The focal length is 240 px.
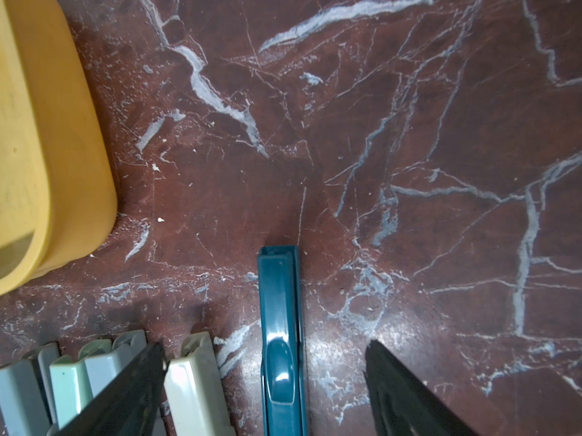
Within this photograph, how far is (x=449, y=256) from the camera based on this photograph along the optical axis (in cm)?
17.0

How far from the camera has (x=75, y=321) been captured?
201 mm

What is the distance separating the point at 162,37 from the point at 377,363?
0.248 metres

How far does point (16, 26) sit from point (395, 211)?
0.257 m

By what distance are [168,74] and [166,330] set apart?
0.640 ft

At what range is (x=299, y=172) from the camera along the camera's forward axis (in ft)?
0.587

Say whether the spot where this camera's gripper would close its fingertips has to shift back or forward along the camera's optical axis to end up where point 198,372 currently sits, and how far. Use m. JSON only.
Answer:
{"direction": "forward", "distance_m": 0.060}

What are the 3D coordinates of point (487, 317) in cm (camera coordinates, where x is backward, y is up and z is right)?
(-16.9, -5.8, 12.1)

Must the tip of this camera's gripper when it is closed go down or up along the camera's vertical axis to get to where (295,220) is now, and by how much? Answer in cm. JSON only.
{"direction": "up", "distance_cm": 4.8}

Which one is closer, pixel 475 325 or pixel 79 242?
pixel 79 242

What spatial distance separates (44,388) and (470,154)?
36.6 centimetres

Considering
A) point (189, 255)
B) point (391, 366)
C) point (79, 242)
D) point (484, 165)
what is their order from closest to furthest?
point (391, 366) → point (79, 242) → point (484, 165) → point (189, 255)

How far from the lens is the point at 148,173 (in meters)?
0.191

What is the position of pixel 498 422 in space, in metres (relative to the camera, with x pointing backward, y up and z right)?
(-0.170, -0.118, 0.126)

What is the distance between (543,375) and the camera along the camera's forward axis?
167mm

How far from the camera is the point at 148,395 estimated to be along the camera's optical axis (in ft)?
0.257

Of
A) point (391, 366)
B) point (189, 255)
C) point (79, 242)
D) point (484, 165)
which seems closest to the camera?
point (391, 366)

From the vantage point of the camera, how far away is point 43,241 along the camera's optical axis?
121 mm

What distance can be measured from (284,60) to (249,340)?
196mm

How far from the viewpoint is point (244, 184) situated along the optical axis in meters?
0.183

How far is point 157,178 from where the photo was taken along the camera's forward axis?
0.624 ft

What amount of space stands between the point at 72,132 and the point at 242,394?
21.3 centimetres

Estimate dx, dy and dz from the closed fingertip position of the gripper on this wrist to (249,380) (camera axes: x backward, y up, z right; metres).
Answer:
(-0.090, -0.066, -0.022)

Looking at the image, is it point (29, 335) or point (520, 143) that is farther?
point (29, 335)

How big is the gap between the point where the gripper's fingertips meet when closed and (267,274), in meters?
0.053

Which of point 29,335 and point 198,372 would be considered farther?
point 29,335

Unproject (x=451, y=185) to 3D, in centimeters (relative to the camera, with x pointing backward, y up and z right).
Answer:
(-16.9, 2.0, 10.0)
